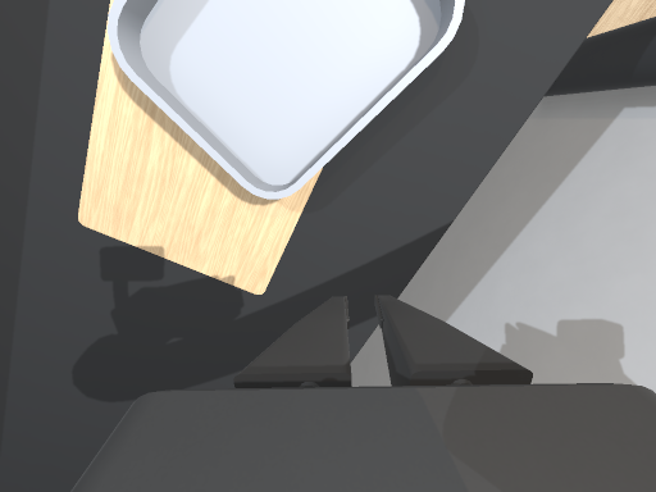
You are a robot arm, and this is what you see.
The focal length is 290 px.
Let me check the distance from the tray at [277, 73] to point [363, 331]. around 33.5 cm
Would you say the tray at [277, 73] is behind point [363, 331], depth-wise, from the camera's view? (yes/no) no
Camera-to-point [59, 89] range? around 30.1 cm
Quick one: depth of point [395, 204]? around 34.6 cm
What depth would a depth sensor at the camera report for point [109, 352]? around 44.0 cm
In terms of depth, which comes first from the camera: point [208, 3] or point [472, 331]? point [208, 3]
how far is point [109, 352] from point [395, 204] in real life around 46.7 cm
